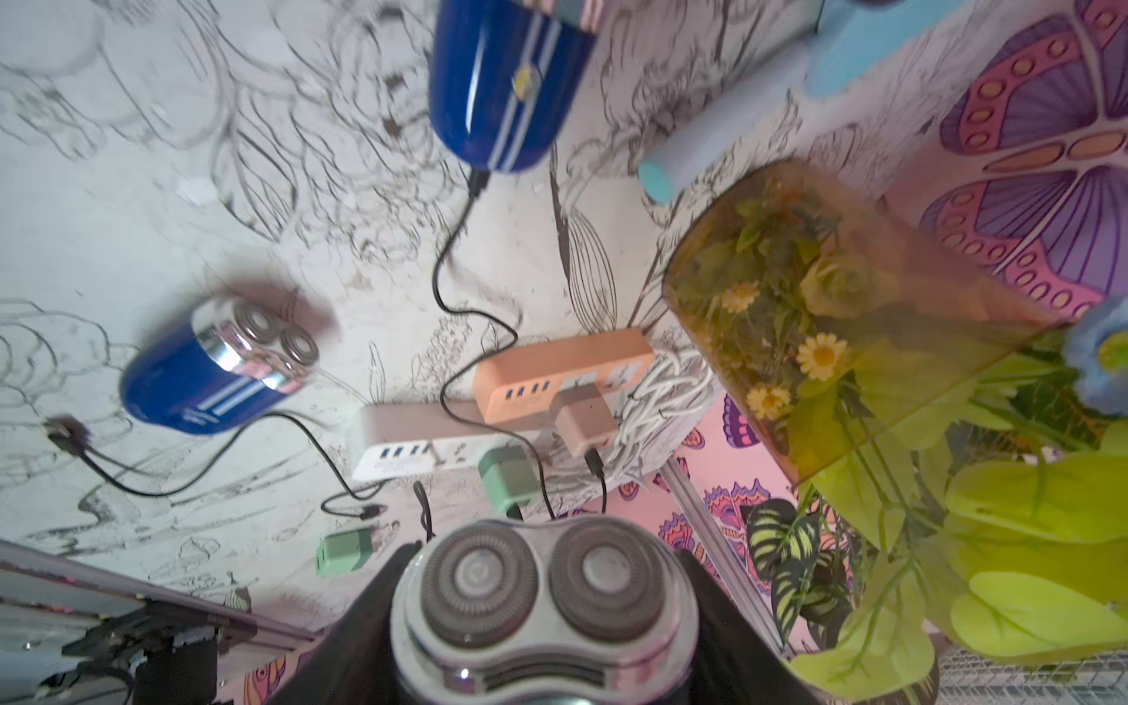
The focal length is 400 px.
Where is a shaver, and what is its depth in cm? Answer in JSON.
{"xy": [544, 609], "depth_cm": 6.3}
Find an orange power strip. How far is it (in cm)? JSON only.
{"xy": [562, 371], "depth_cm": 30.7}
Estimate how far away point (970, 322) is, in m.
0.20
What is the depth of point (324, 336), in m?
0.22
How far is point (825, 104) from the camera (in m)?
0.26
